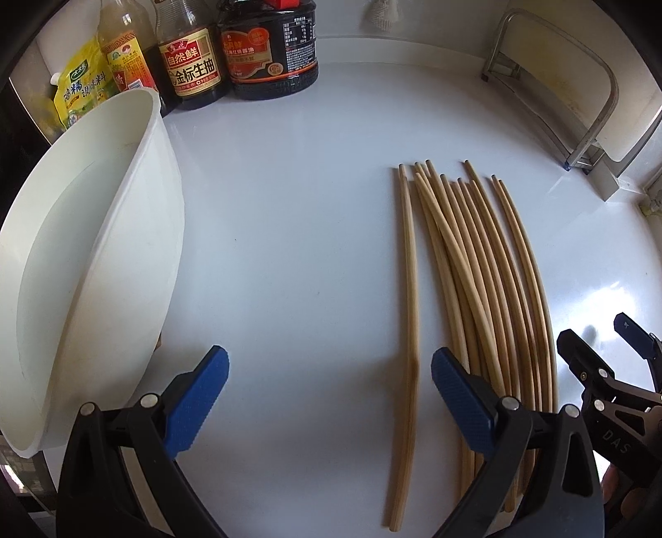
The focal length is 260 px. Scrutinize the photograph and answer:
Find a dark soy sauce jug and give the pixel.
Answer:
[269,54]

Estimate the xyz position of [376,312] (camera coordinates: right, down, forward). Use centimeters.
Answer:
(2.5, 1.9, 13.3)

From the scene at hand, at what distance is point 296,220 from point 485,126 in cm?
23.4

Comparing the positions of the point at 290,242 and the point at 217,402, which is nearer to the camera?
the point at 217,402

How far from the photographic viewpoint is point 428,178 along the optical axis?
165mm

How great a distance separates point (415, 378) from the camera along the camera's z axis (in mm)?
119

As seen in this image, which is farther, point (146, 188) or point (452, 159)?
point (452, 159)

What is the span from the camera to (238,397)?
117 mm

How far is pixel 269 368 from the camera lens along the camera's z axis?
0.123 m

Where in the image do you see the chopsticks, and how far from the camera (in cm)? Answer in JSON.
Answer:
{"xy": [488, 282], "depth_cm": 13.4}

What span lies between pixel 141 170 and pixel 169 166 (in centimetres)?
4.2

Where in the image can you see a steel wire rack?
(579, 103)

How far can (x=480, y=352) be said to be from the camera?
121 millimetres

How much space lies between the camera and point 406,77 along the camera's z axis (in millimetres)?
235

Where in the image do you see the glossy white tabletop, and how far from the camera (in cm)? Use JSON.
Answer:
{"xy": [289, 231], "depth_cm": 15.1}

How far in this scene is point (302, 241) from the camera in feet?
0.488

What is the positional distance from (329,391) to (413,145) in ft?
0.625

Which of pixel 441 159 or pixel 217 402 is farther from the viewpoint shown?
pixel 441 159

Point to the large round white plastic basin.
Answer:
(83, 257)

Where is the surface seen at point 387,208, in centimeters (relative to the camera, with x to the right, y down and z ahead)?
(3.7, -4.5, 15.7)

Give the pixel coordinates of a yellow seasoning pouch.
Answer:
(78, 95)

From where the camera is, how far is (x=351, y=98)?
0.209 meters

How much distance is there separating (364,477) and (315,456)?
0.095 feet
